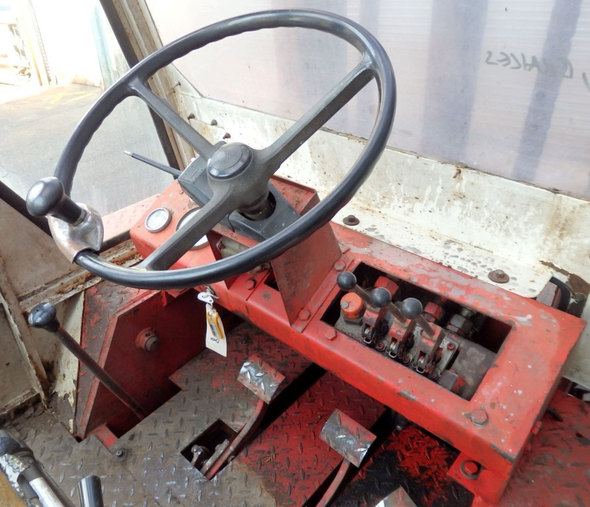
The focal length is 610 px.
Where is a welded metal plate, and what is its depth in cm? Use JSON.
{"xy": [347, 437], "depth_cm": 101.5}
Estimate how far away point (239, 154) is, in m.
0.803
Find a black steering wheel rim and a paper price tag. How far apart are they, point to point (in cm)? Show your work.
Black steering wheel rim: at (300, 224), depth: about 70.4 cm
Paper price tag: at (215, 332), depth: about 108.2 cm
Difference across the image: about 22.8 cm
Depth difference = 108.2 - 70.4 = 37.8 cm
Distance = sqrt(difference across the image^2 + depth difference^2) = sqrt(22.8^2 + 37.8^2) = 44.1 cm
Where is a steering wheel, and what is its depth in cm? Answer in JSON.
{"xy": [224, 162], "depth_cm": 79.8}
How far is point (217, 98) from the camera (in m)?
1.388
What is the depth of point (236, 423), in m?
1.214
